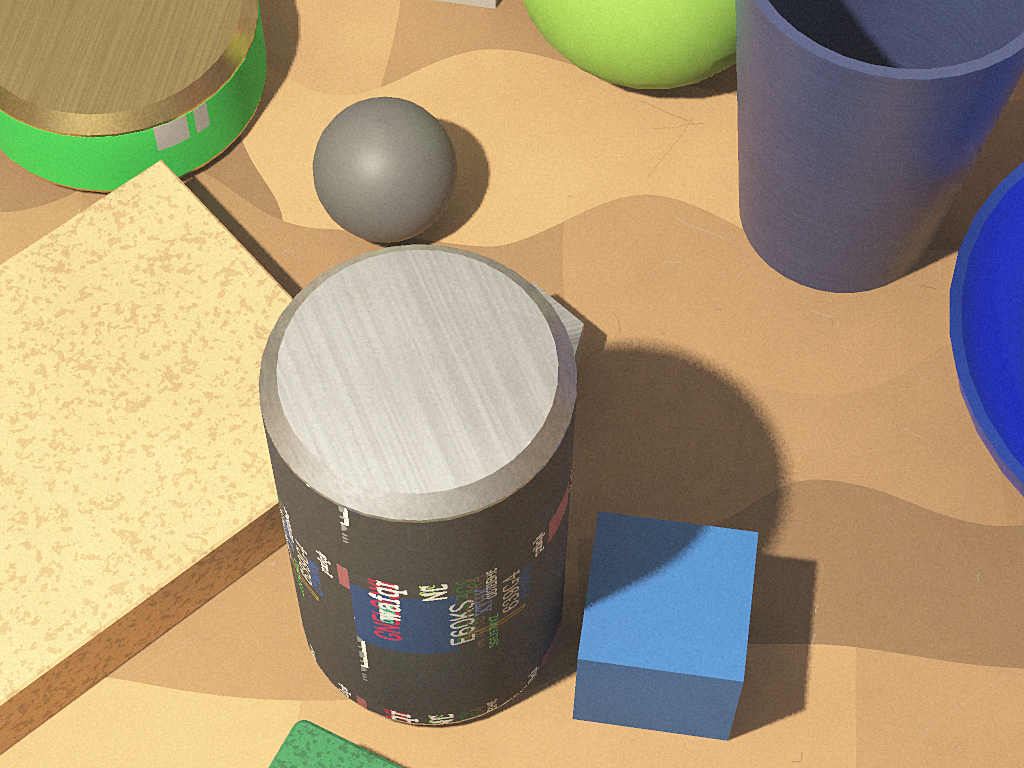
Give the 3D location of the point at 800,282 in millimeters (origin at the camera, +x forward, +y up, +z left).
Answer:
(597, 28, -80)

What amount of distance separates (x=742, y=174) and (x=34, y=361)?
0.638 feet

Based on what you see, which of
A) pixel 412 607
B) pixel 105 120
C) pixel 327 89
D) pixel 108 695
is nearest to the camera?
pixel 412 607

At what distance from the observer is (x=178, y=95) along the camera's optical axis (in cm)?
58.6

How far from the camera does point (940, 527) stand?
56.1 centimetres

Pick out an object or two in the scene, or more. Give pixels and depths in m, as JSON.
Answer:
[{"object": "block", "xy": [665, 625], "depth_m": 0.505}, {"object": "can", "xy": [423, 476], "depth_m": 0.430}]

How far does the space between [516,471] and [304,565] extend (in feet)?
0.23

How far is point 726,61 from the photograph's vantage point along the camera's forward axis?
60.2 centimetres

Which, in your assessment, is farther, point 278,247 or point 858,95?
point 278,247

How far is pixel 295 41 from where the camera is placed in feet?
2.10

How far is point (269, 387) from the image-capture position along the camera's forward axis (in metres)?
0.44

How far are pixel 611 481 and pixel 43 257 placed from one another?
0.16 metres

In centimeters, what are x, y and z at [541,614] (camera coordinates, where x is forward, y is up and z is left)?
(50.5, -5.4, -0.7)

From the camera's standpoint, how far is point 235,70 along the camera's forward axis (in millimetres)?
596

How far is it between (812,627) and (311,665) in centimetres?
12.7

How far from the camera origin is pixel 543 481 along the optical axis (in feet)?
1.45

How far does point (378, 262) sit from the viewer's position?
1.495 feet

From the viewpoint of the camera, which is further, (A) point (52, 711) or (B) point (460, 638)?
(A) point (52, 711)
